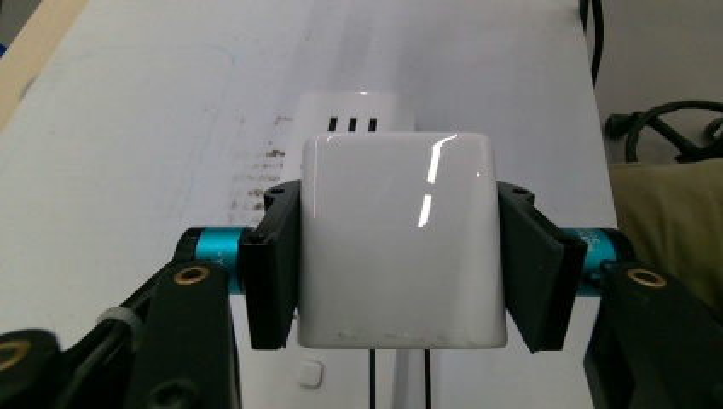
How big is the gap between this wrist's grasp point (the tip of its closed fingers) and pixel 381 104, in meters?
0.166

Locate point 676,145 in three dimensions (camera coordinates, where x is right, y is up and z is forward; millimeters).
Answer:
(755, 142, 881)

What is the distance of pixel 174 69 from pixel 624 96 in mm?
1168

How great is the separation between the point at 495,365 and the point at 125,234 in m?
0.267

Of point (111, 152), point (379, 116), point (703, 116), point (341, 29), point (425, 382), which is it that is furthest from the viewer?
point (703, 116)

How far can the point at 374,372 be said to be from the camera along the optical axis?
18.5 cm

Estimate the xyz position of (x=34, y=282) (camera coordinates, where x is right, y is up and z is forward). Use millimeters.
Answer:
(-234, -56, 263)

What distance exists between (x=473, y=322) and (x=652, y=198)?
1.226ft

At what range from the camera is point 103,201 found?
28.7 centimetres

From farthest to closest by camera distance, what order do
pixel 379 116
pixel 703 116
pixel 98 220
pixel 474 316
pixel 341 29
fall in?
pixel 703 116 > pixel 341 29 > pixel 98 220 > pixel 379 116 > pixel 474 316

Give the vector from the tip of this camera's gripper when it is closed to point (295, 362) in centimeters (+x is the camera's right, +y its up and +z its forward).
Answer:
(-4.4, -8.1, 8.2)

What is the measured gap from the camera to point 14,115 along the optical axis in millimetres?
340

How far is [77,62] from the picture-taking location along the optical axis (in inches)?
14.25

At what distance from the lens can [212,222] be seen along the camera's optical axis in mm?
268

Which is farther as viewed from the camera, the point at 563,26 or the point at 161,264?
the point at 563,26

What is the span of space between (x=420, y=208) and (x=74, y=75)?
1.374 feet

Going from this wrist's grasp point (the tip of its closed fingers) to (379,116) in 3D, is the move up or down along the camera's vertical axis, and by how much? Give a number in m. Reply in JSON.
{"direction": "up", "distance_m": 0.063}

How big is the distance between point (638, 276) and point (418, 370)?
0.166 meters

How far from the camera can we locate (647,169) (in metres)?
0.375

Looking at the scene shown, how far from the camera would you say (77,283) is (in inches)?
10.21

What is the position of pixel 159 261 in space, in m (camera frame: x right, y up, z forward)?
(-0.143, -0.040, 0.260)

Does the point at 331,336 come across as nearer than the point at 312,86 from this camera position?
Yes

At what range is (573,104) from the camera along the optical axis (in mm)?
278

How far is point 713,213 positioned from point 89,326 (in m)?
0.510

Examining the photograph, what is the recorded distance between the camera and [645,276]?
2.69 inches

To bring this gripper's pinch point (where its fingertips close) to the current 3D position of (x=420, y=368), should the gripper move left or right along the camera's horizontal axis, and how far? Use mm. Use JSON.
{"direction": "right", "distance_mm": 24}

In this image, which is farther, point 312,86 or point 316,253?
point 312,86
